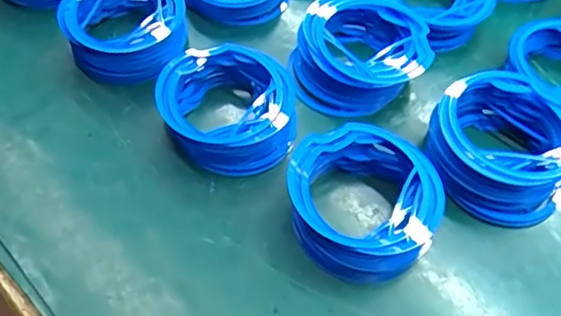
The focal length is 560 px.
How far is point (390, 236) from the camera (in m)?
0.368
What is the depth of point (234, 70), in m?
0.414
